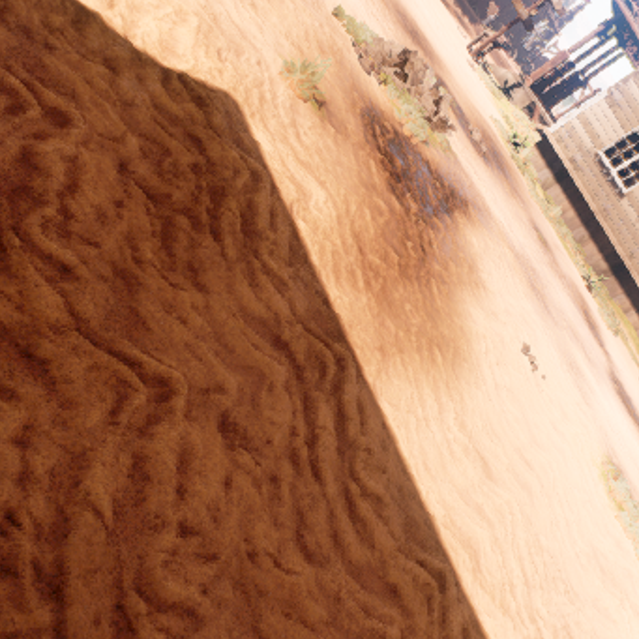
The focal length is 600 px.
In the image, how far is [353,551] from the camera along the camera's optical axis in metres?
2.98

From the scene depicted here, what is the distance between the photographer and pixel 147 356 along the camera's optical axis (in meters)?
2.62

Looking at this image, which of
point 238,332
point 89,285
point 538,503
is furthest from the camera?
point 538,503

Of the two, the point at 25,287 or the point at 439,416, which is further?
the point at 439,416

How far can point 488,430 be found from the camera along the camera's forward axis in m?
4.97

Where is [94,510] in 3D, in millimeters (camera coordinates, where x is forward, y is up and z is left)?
(2126, -630, 724)

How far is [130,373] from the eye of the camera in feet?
8.19

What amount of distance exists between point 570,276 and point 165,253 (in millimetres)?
11815

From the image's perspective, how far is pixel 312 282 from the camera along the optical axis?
3.99m

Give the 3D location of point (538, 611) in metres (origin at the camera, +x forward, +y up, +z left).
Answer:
(4.10, -2.06, -1.56)

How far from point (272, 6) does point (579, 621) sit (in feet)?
20.5

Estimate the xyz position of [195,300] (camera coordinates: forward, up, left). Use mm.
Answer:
(3010, 95, 574)

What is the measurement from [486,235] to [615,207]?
988 cm

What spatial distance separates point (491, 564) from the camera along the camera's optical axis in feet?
12.8

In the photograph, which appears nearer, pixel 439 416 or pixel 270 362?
pixel 270 362

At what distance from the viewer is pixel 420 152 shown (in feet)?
25.5

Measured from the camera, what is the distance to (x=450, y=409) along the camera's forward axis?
4.62 m

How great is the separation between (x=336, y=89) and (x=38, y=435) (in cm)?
527

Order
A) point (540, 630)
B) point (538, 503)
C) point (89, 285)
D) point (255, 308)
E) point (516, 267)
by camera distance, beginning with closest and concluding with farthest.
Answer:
point (89, 285) → point (255, 308) → point (540, 630) → point (538, 503) → point (516, 267)

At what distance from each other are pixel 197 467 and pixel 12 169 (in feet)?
4.70

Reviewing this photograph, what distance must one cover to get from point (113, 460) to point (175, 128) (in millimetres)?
2177

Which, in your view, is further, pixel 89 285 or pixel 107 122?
pixel 107 122

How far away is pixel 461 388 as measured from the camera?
4974 mm
